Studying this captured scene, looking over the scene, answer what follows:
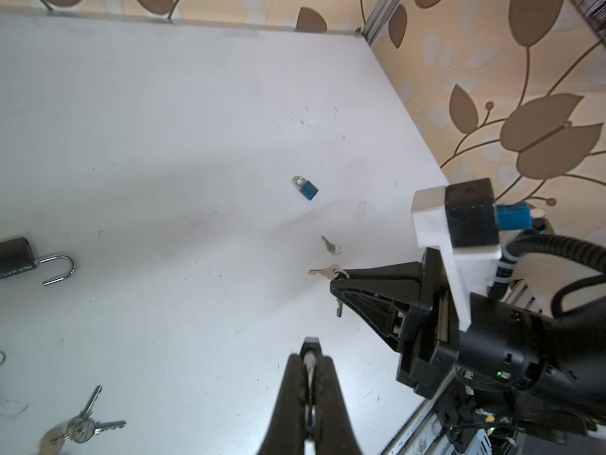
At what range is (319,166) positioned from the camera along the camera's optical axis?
464 mm

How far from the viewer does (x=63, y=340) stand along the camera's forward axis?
26.1cm

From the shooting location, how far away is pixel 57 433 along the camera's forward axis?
238mm

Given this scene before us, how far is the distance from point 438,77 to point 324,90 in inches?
12.35

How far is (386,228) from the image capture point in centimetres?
47.5

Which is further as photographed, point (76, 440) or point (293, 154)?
point (293, 154)

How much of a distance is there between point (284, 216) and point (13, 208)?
304 millimetres

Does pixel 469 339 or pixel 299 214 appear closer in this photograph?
pixel 469 339

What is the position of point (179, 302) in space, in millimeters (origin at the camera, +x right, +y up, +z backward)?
(-147, -83, -309)

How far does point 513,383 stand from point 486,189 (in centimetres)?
13.5

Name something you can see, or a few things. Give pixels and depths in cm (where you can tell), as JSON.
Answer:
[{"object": "held key", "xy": [323, 271]}, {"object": "small dark padlock", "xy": [310, 343], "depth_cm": 10.2}]

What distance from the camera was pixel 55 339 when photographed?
259 mm

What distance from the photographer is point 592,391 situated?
0.139 meters

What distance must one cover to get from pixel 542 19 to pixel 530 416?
617 millimetres

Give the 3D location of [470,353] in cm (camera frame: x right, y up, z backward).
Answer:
(12.2, -8.6, -17.9)

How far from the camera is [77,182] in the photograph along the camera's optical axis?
0.312 m

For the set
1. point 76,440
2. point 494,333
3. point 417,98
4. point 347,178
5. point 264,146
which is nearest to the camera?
point 494,333

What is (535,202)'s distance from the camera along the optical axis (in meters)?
0.531
